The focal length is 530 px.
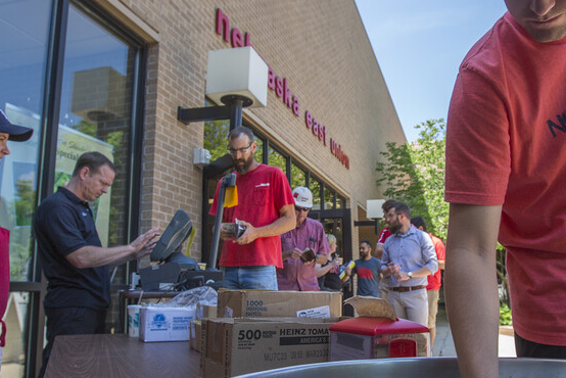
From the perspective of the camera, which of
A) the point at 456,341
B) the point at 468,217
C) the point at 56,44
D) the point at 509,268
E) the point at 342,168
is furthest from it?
the point at 342,168

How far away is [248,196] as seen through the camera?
4.05 m

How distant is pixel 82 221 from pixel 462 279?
106 inches

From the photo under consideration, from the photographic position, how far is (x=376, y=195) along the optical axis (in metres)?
18.9

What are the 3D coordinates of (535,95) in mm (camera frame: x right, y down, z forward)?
(605, -224, 1197)

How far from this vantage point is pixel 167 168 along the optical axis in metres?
5.21

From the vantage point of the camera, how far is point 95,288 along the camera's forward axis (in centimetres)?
327

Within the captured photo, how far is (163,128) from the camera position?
5.24 m

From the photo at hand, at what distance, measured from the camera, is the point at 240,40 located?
7.27 m

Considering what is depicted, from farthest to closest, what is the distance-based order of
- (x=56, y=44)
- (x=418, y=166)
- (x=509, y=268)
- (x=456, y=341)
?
1. (x=418, y=166)
2. (x=56, y=44)
3. (x=509, y=268)
4. (x=456, y=341)

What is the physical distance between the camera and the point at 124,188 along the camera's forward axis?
5.04 meters

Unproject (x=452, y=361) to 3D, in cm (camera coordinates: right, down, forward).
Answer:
(32, 33, 96)

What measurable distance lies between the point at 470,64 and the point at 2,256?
1.99 m

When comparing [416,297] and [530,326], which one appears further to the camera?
[416,297]

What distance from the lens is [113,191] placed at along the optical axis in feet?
16.3

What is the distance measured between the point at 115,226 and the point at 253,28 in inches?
165

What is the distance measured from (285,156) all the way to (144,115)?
420 cm

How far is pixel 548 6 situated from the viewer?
3.64ft

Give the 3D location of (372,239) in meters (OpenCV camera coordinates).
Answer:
(2.90, 1.63, 16.52)

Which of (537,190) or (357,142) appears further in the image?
(357,142)

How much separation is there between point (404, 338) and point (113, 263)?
2125 mm

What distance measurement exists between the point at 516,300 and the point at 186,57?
5.00 m

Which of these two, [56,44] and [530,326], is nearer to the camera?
[530,326]
